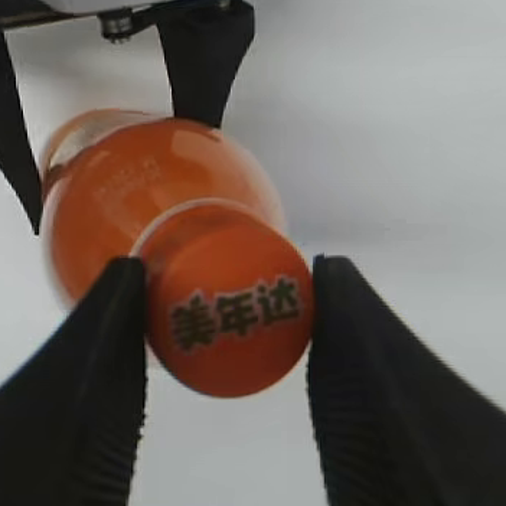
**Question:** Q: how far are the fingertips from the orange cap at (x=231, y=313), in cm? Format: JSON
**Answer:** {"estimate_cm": 0.8}

